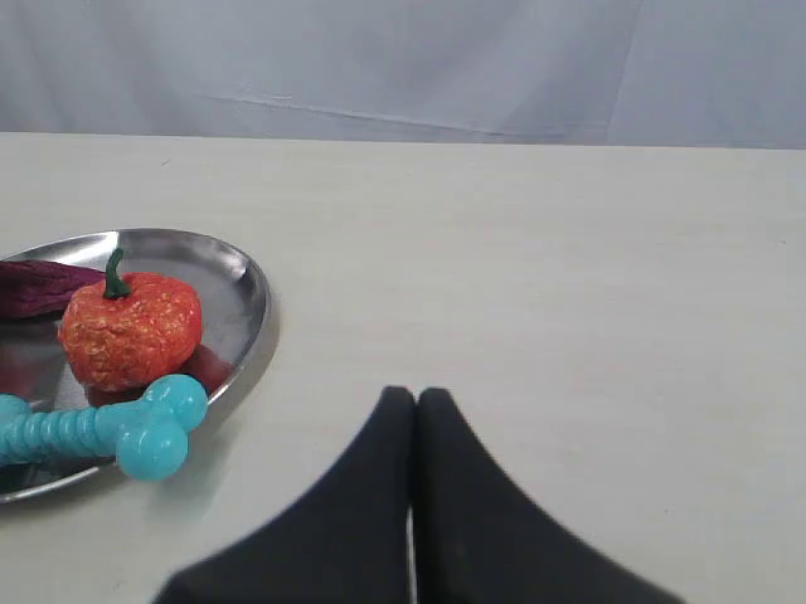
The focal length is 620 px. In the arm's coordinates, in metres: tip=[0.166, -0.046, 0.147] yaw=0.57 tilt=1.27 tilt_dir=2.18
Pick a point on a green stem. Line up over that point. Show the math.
Green stem: at (116, 288)
Going straight down, the gripper lands: below the image
Error right in the image ≈ -0.181 m
Error up in the image ≈ 0.214 m
Image right, in the arm's axes = (cos(yaw), sin(yaw)) = (cos(0.57), sin(0.57)) = (0.842, 0.540)
Image up, in the arm's axes = (-sin(yaw), cos(yaw)) = (-0.540, 0.842)
Move = error right * image right + error up * image up = -0.181 * (0.842, 0.540) + 0.214 * (-0.540, 0.842) = (-0.268, 0.082) m
Target = tip + move = (0.166, -0.046) + (-0.268, 0.082) = (-0.102, 0.036) m
Length of the move = sqrt((-0.268)^2 + 0.082^2) = 0.280 m
Lined up already (within 0.02 m)? 0.280 >= 0.02, so no
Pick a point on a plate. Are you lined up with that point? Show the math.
Plate: at (231, 283)
Going straight down, the gripper lands: below the image
Error right in the image ≈ -0.141 m
Error up in the image ≈ 0.285 m
Image right, in the arm's axes = (cos(yaw), sin(yaw)) = (cos(0.57), sin(0.57)) = (0.842, 0.540)
Image up, in the arm's axes = (-sin(yaw), cos(yaw)) = (-0.540, 0.842)
Move = error right * image right + error up * image up = -0.141 * (0.842, 0.540) + 0.285 * (-0.540, 0.842) = (-0.273, 0.164) m
Target = tip + move = (0.166, -0.046) + (-0.273, 0.164) = (-0.107, 0.118) m
Length of the move = sqrt((-0.273)^2 + 0.164^2) = 0.318 m
Lined up (within 0.02 m)? 0.318 >= 0.02, so no
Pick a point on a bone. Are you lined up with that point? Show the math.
Bone: at (144, 430)
Going straight down, the gripper lands: below the image
Error right in the image ≈ -0.132 m
Error up in the image ≈ 0.114 m
Image right, in the arm's axes = (cos(yaw), sin(yaw)) = (cos(0.57), sin(0.57)) = (0.842, 0.540)
Image up, in the arm's axes = (-sin(yaw), cos(yaw)) = (-0.540, 0.842)
Move = error right * image right + error up * image up = -0.132 * (0.842, 0.540) + 0.114 * (-0.540, 0.842) = (-0.173, 0.025) m
Target = tip + move = (0.166, -0.046) + (-0.173, 0.025) = (-0.007, -0.021) m
Length of the move = sqrt((-0.173)^2 + 0.025^2) = 0.175 m
Lined up (within 0.02 m)? 0.175 >= 0.02, so no
